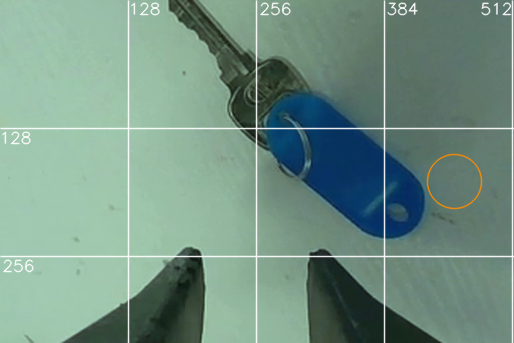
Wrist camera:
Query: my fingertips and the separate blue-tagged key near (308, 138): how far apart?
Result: approx. 3 centimeters
